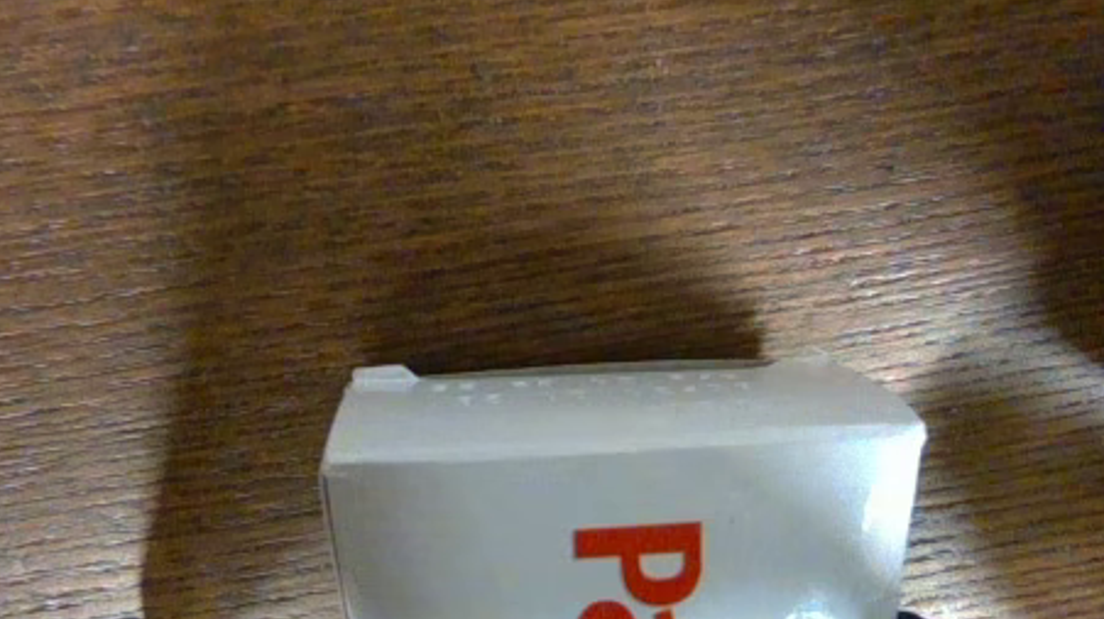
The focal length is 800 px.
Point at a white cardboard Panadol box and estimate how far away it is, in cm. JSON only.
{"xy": [620, 532], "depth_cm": 6.5}
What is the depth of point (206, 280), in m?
0.085
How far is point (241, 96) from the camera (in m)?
0.079
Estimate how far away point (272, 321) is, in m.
0.086
